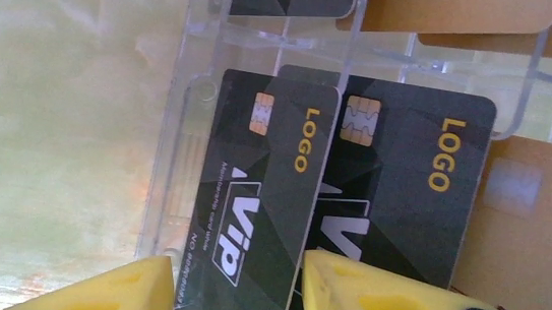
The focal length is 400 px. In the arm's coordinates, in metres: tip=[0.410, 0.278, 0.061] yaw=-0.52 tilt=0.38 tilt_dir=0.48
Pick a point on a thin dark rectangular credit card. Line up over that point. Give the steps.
Thin dark rectangular credit card: pixel (411, 143)
Going straight down, the gripper lands at: (216, 226)
Gap right in the image ≈ 0.036 m
Gap up in the image ≈ 0.031 m
Image right, in the arm's axes = (cos(yaw), sin(yaw)) = (cos(-0.52), sin(-0.52)) = (0.868, -0.497)
Image up, in the arm's axes = (-sin(yaw), cos(yaw)) = (0.497, 0.868)
Move = gap right × image right + gap up × image up = 0.036 × (0.868, -0.497) + 0.031 × (0.497, 0.868) = (0.047, 0.009) m
New position = tip + move = (0.410, 0.278) + (0.047, 0.009) = (0.457, 0.287) m
Length of the move = √(0.047² + 0.009²) = 0.048 m
Lined up to begin with (within 0.02 m)? 0.048 ≥ 0.02, so no
